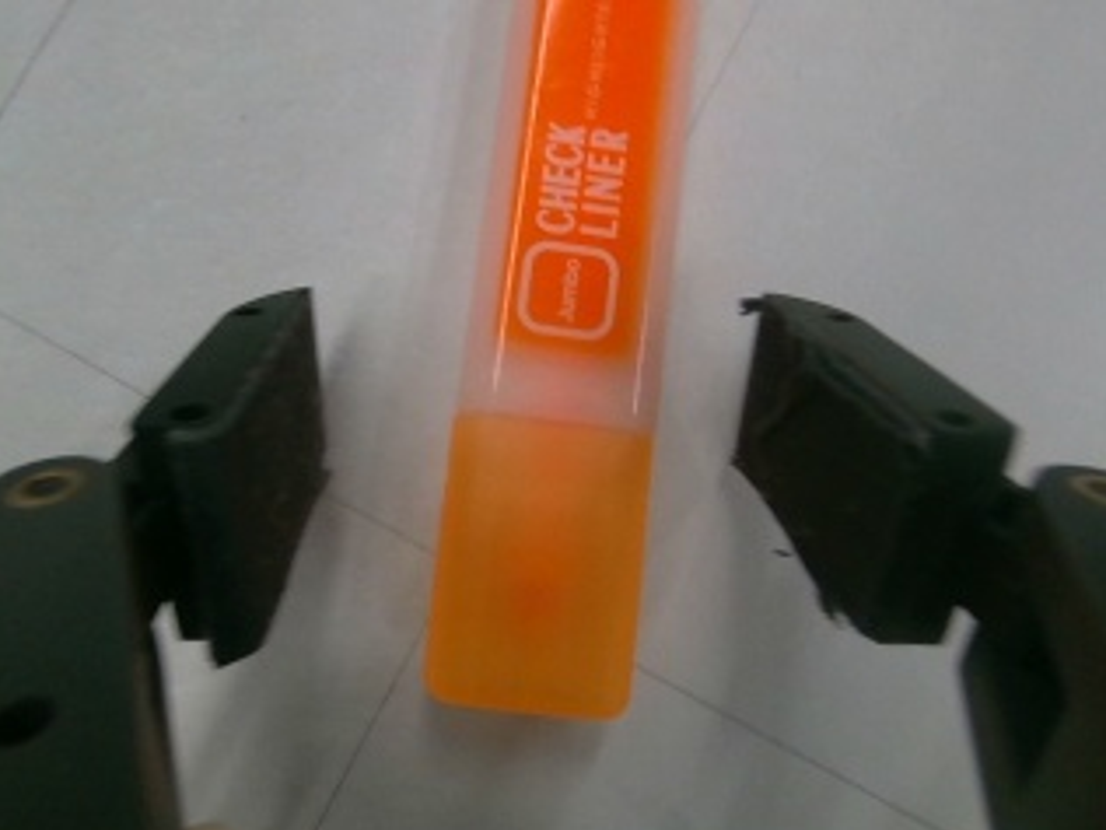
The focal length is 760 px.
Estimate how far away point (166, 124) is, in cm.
11.4
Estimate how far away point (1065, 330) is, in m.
0.116
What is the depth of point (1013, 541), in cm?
6.8
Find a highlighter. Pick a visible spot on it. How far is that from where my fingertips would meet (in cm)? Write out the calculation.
Where the fingertips would meet: at (516, 386), depth: about 10.8 cm
Highlighter: at (537, 590), depth: about 9.4 cm
Ahead = object depth - fingertip depth = 9.4 - 10.8 = -1.4 cm
Right of the fingertips: about 0.2 cm
Down from the fingertips: about 2.6 cm
Distance = sqrt(ahead^2 + right^2 + down^2) = sqrt((-1.4)^2 + 0.2^2 + 2.6^2) = 3.0 cm
